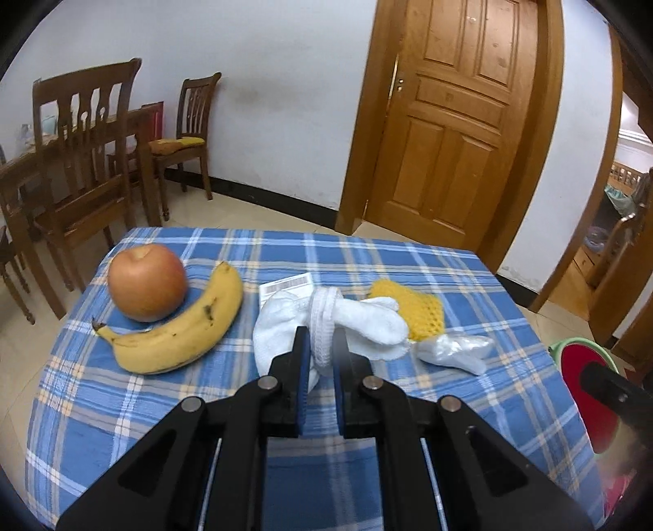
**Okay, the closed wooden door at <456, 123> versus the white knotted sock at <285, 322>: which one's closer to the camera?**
The white knotted sock.

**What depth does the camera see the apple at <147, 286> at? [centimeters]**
About 15.7cm.

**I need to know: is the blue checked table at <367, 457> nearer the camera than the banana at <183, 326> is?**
Yep.

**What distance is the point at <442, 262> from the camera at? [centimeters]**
About 34.4cm.

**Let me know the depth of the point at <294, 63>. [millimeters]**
About 1030mm.

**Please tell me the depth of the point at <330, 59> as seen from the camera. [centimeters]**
About 95.5cm.

